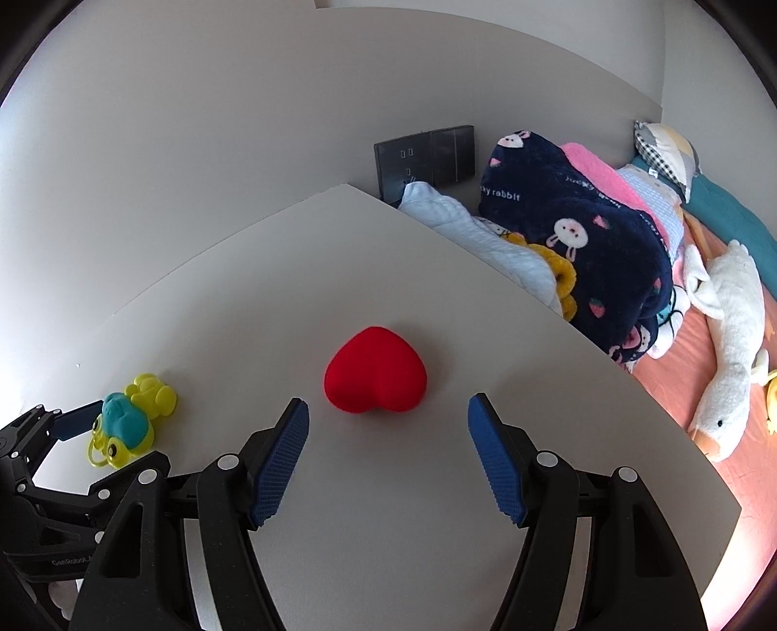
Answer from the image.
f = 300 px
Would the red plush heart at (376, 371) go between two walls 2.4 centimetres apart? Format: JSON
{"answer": false}
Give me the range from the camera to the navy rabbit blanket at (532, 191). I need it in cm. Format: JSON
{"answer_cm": 31.5}
